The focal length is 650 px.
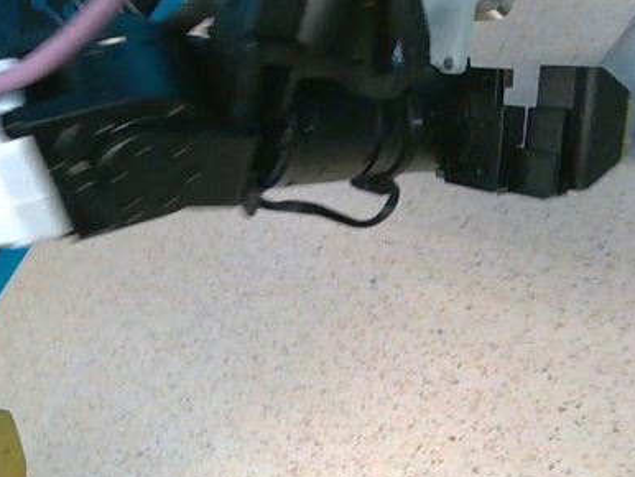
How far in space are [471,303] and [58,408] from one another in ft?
1.294

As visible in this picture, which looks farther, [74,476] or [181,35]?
[74,476]

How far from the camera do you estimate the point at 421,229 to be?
19.99 inches

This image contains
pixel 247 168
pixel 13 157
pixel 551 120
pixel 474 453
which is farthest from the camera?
pixel 474 453

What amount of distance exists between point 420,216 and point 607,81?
0.231 m

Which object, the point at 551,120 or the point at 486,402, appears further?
the point at 486,402

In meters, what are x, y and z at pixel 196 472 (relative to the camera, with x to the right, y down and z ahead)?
(-0.092, 0.177, 0.499)

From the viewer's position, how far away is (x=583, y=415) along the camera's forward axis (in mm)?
388

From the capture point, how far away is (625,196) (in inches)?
17.35

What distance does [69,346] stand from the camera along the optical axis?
640 mm

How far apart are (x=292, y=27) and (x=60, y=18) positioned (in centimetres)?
70.5

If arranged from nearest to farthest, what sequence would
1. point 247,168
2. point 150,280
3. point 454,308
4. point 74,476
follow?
point 247,168, point 454,308, point 74,476, point 150,280

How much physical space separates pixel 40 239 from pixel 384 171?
0.153 meters

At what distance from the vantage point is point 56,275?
708mm

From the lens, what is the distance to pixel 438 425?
428 millimetres

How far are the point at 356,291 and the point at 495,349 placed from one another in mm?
122

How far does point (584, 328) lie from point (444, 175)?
160mm

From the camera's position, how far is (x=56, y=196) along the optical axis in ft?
0.754

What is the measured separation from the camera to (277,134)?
0.845 ft

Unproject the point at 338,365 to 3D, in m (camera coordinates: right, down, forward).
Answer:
(0.015, 0.094, 0.485)

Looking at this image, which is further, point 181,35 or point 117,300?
point 117,300

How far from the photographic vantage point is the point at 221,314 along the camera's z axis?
0.566 metres

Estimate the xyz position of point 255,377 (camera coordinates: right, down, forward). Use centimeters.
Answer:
(-4.8, 10.9, 51.6)
